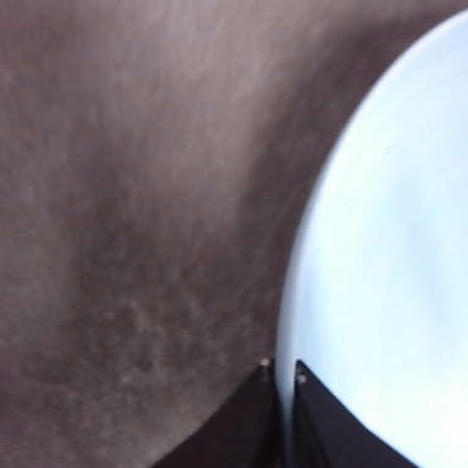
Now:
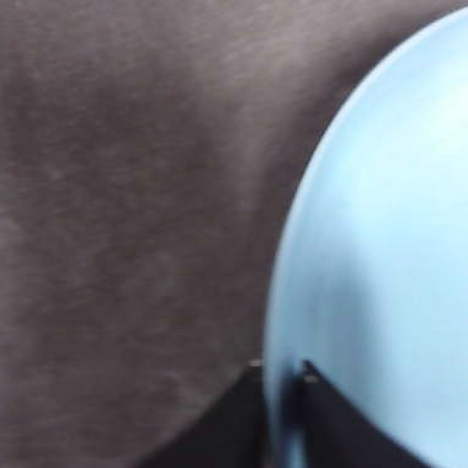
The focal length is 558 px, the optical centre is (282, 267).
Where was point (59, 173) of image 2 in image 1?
[11, 74]
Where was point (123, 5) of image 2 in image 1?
out of view
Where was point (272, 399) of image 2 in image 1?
moved
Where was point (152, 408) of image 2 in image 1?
[108, 334]
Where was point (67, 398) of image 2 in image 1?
[14, 320]
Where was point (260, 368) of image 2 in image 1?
on the gripper
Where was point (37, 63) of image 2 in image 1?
out of view
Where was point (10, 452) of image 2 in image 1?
out of view
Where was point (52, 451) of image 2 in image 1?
out of view
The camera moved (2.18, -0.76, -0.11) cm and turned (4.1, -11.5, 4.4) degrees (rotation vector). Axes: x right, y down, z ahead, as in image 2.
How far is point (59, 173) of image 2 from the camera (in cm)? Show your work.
In image 1: (11, 74)
Lens distortion: small
Corrected for the turn = (11, 74) rotated by (-4.1, 11.5, -4.4) degrees = (132, 145)
Shift in x = 132 - 59 = 73 px
Pixels from centre = 132 - 282 = -150 px
Depth = (focal length * move right - pixels from centre * move ahead) / shift = (558 * 2.18 - (-150) * (-0.11)) / 73 = (1216.44 - 16.5) / 73 = 1199.94 / 73 = 16.4 cm
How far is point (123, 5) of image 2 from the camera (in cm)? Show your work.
In image 1: out of view, so can't triangulate
Estimated depth ~ 17.8 cm
